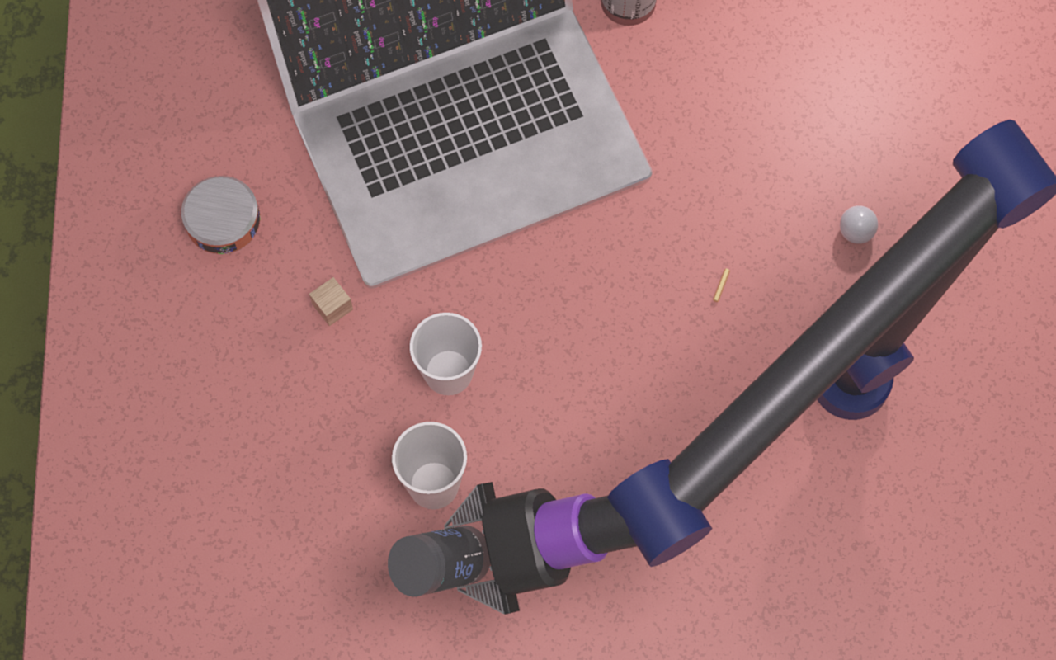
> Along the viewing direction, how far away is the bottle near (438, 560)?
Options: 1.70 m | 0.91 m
1.70 m
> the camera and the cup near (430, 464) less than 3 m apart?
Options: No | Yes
Yes
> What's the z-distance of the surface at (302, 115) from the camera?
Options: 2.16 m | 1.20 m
2.16 m
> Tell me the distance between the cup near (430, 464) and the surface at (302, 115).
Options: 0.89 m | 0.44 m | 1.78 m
0.44 m
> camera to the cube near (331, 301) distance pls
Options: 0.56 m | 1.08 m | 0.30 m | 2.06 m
2.06 m
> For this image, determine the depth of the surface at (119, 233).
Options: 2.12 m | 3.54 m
2.12 m
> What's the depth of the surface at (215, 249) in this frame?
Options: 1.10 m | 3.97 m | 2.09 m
2.09 m
